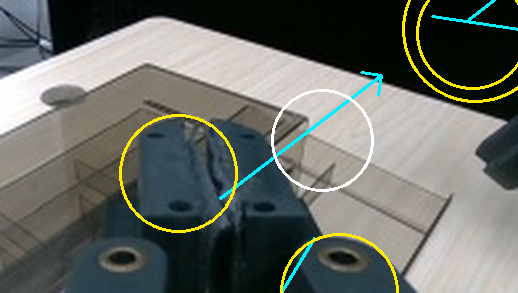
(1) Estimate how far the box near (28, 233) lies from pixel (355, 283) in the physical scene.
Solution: approx 33.6 centimetres
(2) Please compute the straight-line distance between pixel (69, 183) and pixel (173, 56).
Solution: roughly 33.6 centimetres
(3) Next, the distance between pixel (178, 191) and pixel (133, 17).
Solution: Approximately 150.1 centimetres.
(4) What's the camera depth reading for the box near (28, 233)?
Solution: 36.0 centimetres, roughly.
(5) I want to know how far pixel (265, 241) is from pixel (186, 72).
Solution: approx 59.0 centimetres
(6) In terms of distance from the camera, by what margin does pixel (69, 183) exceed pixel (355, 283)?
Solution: 31.3 centimetres farther.
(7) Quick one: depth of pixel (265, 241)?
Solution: I'd estimate 7.9 centimetres.
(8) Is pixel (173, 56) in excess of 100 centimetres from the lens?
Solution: no
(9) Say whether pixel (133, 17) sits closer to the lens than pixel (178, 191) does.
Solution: no
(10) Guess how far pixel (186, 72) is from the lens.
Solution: Looks like 65.5 centimetres.
